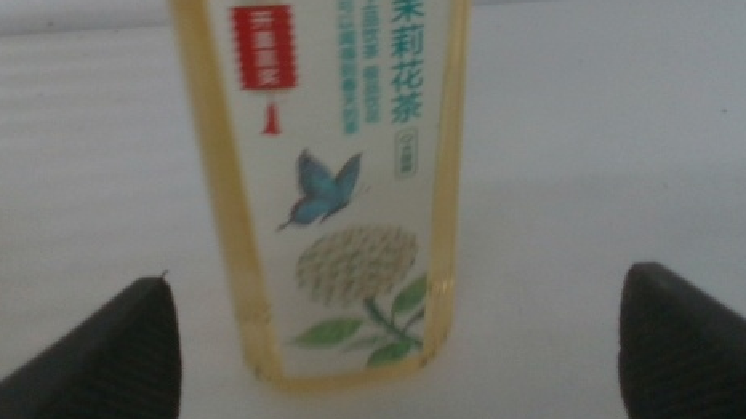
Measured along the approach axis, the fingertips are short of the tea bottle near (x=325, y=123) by 0.037 meters.
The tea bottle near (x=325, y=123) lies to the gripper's left.
